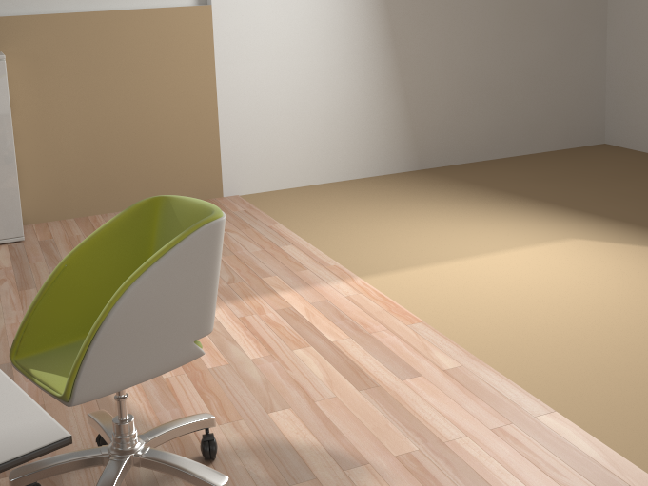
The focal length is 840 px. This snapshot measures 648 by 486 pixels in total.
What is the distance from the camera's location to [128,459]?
2.39 m

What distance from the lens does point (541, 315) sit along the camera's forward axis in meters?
3.63

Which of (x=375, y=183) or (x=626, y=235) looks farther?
(x=375, y=183)

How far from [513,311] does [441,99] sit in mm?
2888

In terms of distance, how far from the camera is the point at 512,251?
4429mm

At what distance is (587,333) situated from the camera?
3440 millimetres

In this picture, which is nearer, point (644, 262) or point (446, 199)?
point (644, 262)

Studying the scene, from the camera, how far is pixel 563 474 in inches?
99.9

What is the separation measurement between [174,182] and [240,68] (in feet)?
2.88

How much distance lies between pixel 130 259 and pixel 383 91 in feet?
12.6

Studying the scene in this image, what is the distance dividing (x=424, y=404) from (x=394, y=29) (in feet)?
11.9

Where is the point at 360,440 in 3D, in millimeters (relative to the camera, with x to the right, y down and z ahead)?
(111, 611, 2733)

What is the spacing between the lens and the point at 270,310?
148 inches

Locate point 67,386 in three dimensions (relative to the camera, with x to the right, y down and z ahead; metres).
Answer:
(-0.63, 0.35, 2.08)

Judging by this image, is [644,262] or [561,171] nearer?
[644,262]

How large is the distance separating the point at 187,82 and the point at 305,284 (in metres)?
2.00

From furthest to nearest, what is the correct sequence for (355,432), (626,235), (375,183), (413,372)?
(375,183), (626,235), (413,372), (355,432)

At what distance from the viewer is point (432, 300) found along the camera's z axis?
151 inches

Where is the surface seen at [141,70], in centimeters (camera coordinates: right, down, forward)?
(-117, -110, 525)

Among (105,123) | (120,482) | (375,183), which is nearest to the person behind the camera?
(120,482)

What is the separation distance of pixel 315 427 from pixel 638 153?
4659mm

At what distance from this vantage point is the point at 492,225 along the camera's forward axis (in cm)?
487

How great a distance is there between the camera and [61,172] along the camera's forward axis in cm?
522
